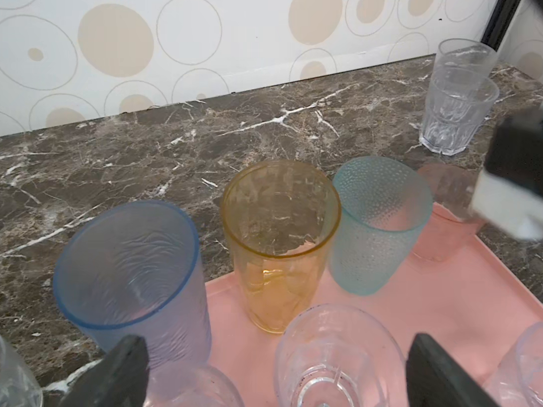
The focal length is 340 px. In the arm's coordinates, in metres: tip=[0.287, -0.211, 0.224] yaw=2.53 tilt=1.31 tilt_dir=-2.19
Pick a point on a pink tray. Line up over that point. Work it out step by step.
Pink tray: at (462, 298)
Going straight down, the gripper lands: below the image
Error right in the image ≈ 0.196 m
Error up in the image ≈ 0.126 m
Image right, in the arm's axes = (cos(yaw), sin(yaw)) = (cos(2.53), sin(2.53)) = (-0.819, 0.574)
Image up, in the arm's axes = (-sin(yaw), cos(yaw)) = (-0.574, -0.819)
Move = error right * image right + error up * image up = 0.196 * (-0.819, 0.574) + 0.126 * (-0.574, -0.819) = (-0.233, 0.009) m
Target = tip + move = (0.287, -0.211) + (-0.233, 0.009) = (0.054, -0.202) m
Distance to move = sqrt((-0.233)^2 + 0.009^2) = 0.233 m
Lined up before moving (within 0.02 m)? 0.233 >= 0.02, so no
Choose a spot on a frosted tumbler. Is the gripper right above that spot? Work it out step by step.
Frosted tumbler: at (127, 276)
Going straight down, the gripper lands: below the image
Error right in the image ≈ -0.098 m
Error up in the image ≈ 0.095 m
Image right, in the arm's axes = (cos(yaw), sin(yaw)) = (cos(2.53), sin(2.53)) = (-0.819, 0.574)
Image up, in the arm's axes = (-sin(yaw), cos(yaw)) = (-0.574, -0.819)
Move = error right * image right + error up * image up = -0.098 * (-0.819, 0.574) + 0.095 * (-0.574, -0.819) = (0.026, -0.134) m
Target = tip + move = (0.287, -0.211) + (0.026, -0.134) = (0.313, -0.345) m
Distance to move = sqrt(0.026^2 + (-0.134)^2) = 0.136 m
Lined up (within 0.02 m)? 0.136 >= 0.02, so no
